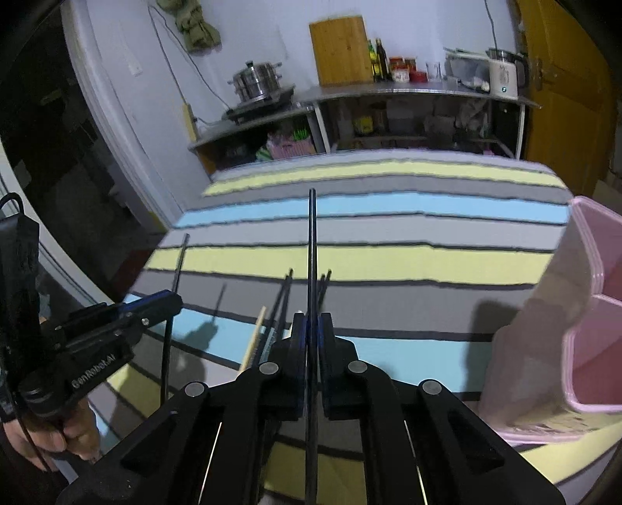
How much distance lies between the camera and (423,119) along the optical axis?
1.08m

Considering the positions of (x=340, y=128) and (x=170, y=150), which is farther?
(x=340, y=128)

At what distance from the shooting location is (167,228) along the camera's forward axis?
1239 mm

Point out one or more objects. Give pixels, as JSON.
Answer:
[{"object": "pink divided utensil holder", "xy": [583, 311]}]

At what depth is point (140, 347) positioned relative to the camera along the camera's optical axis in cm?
24.5

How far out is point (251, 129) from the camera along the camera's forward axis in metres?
1.18

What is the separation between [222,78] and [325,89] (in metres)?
0.74

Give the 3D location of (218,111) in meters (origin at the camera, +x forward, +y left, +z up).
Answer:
(1.277, 0.594, 0.985)

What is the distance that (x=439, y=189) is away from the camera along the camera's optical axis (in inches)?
11.57

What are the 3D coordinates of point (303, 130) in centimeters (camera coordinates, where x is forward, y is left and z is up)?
(103.6, 2.4, 62.6)

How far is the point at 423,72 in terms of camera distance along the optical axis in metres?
0.87

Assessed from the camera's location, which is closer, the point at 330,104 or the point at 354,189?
the point at 354,189

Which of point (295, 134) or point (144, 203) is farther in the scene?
point (144, 203)

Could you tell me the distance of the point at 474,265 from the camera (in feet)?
0.67

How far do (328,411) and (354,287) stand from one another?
0.558 ft

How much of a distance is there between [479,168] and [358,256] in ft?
0.95

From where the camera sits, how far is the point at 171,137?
996mm

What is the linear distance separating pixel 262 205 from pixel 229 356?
0.804 ft
